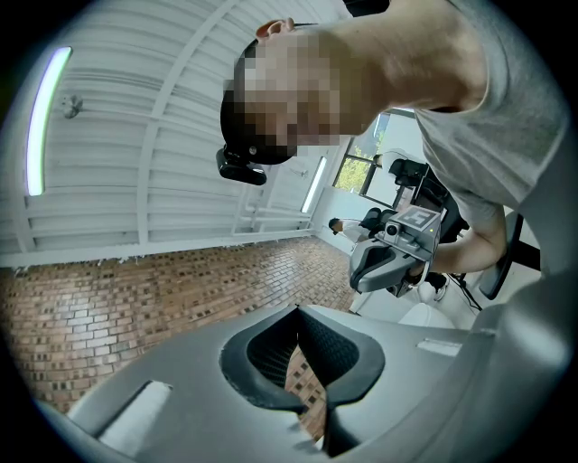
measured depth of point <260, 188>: 211.3 cm
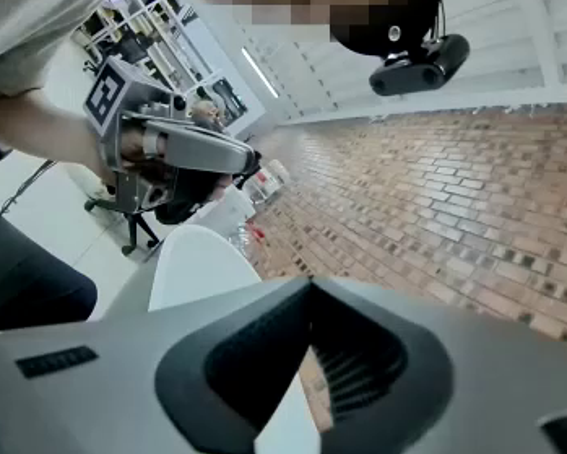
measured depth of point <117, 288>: 123.4 cm
